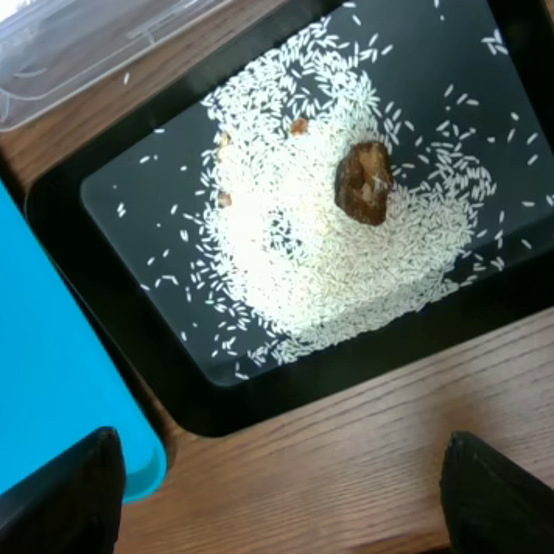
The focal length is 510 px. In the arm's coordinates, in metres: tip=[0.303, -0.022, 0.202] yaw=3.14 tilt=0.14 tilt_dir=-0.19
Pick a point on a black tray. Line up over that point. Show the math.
Black tray: pixel (217, 403)
Where the gripper would land: (334, 191)
Offset right in the picture ~ -0.072 m
Offset up in the picture ~ -0.145 m
Picture right, in the arm's axes = (cos(yaw), sin(yaw)) = (cos(3.14), sin(3.14)) = (-1.000, 0.002)
Picture up, in the arm's axes = (-sin(yaw), cos(yaw)) = (-0.002, -1.000)
Move = offset right * picture right + offset up * picture up = -0.072 * (-1.000, 0.002) + (-0.145) * (-0.002, -1.000) = (0.072, 0.145) m
New position = tip + move = (0.303, -0.022) + (0.072, 0.145) = (0.375, 0.123) m
Distance to move = sqrt(0.072**2 + 0.145**2) = 0.162 m
Lined up before moving (within 0.02 m)? 0.162 >= 0.02, so no
